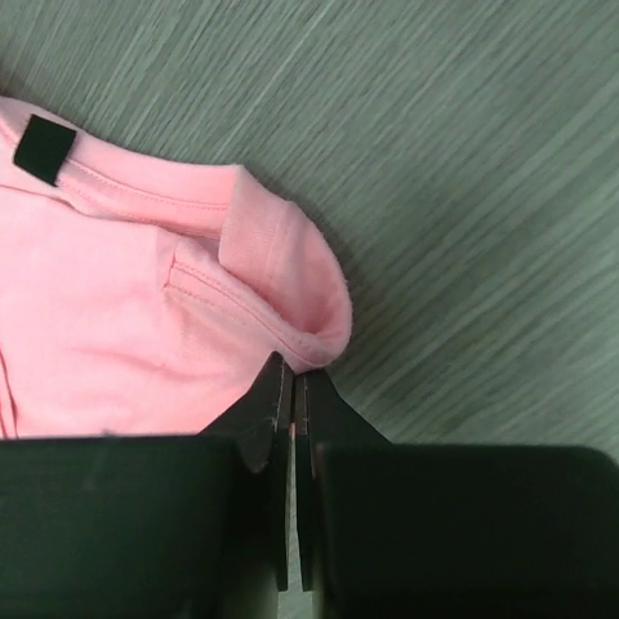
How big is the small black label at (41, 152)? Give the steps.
Physical span ≈ 2.1 cm
Opposite edges: (32, 174), (55, 122)
Span in pixels = sqrt((55 - 32)^2 + (174 - 122)^2) = 57 px
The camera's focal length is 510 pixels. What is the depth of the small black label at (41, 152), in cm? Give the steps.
Distance from the camera = focal length * physical span / span in pixels = 510 * 2.1 / 57 = 18.8 cm
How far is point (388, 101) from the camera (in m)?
0.14
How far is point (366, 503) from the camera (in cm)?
3.3
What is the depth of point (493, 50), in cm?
12.5
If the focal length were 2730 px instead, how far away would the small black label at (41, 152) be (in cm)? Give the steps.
Distance from the camera = focal length * physical span / span in pixels = 2730 * 2.1 / 57 = 100.6 cm
